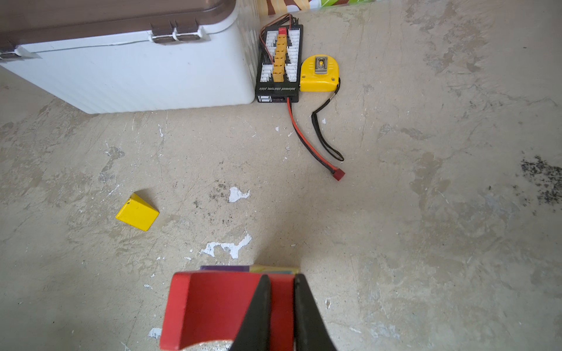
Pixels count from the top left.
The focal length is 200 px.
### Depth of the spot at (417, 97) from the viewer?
29cm

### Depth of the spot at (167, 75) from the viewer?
26cm

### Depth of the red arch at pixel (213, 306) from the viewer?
9cm

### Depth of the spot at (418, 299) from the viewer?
22cm

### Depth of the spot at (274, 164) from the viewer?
29cm

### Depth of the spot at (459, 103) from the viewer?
28cm

